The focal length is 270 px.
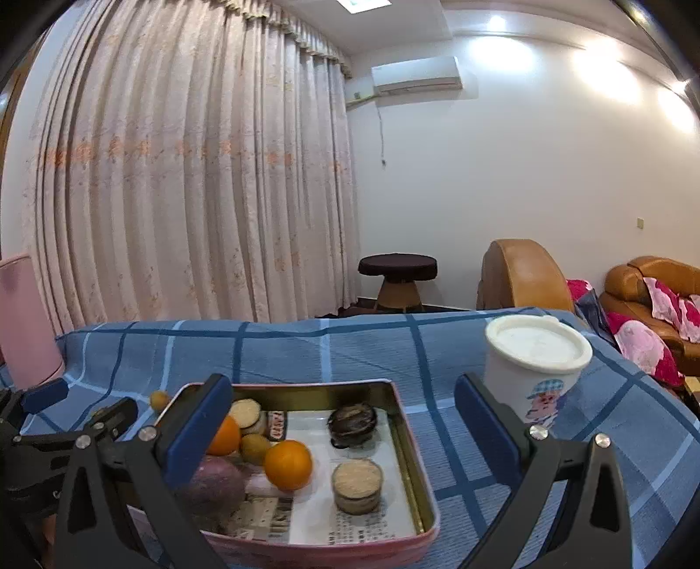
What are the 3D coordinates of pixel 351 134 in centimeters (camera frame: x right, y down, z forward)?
(9.5, -161.2, 226.6)

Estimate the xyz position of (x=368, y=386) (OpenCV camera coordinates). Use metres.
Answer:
(0.024, 0.077, 0.228)

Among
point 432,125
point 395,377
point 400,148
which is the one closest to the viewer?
point 395,377

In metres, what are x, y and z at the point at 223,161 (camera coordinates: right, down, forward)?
(-0.603, -0.705, 1.140)

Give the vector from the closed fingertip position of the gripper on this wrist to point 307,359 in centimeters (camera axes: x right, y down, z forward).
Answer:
(-3.9, 2.9, 15.9)

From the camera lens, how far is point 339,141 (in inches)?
81.65

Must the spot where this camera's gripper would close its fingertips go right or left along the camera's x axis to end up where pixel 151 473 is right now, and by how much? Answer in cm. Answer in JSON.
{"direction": "left", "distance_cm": 5.0}

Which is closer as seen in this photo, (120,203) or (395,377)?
(395,377)

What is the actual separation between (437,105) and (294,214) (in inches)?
64.52

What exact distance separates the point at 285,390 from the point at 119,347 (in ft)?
0.969

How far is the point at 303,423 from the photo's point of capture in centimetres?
23.0

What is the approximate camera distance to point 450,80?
1.567 metres

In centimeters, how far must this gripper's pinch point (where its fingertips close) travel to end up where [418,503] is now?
10.7

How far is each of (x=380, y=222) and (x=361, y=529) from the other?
251.6cm

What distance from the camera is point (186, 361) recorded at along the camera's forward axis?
0.290 m

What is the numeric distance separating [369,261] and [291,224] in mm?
664

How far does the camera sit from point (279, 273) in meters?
1.694

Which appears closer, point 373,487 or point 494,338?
point 373,487

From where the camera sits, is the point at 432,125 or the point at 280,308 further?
the point at 432,125

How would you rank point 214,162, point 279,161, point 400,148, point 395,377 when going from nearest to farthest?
1. point 395,377
2. point 214,162
3. point 279,161
4. point 400,148

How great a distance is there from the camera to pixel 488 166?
1.821m

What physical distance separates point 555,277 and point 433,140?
5.629ft

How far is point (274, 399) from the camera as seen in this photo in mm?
232

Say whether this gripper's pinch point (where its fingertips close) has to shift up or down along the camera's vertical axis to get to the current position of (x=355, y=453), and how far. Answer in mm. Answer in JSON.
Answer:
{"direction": "down", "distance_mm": 92}

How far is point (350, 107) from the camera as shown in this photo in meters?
2.169

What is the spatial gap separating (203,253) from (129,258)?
15.72 inches

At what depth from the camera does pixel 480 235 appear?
2.066m
